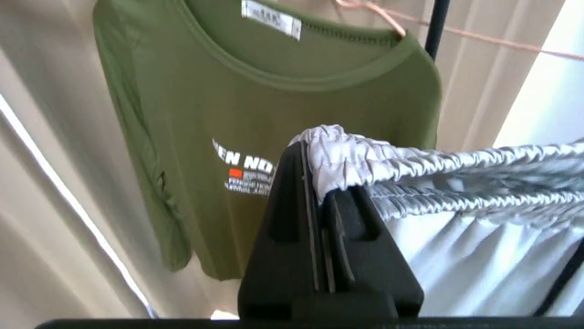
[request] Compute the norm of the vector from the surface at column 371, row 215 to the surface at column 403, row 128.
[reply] Somewhere around 0.195 m.
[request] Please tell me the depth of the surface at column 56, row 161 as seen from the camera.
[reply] 0.440 m.
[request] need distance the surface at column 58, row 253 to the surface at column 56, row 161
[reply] It comes to 0.233 m.
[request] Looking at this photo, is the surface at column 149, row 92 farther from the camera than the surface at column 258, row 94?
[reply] Yes.
